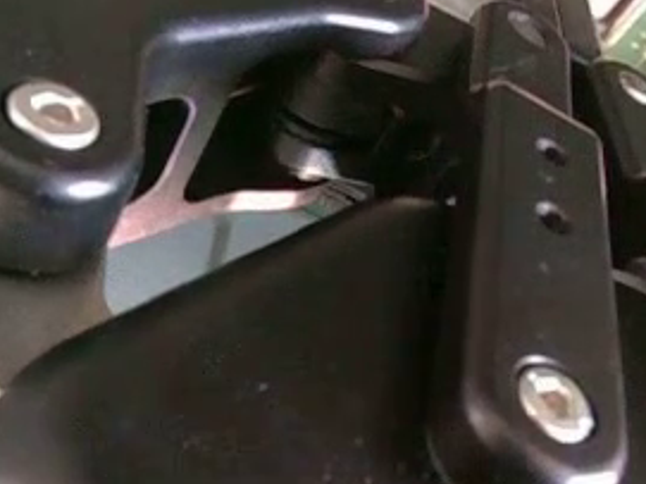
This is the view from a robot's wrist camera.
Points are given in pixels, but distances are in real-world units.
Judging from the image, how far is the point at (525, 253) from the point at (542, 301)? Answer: approximately 0.6 cm
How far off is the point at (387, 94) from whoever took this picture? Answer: approximately 10.9 cm
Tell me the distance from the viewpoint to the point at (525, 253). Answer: approximately 7.7 cm
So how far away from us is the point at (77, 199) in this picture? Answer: approximately 7.2 cm
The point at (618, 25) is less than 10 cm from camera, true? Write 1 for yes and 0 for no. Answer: 0
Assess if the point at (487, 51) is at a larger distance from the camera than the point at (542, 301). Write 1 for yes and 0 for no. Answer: 1
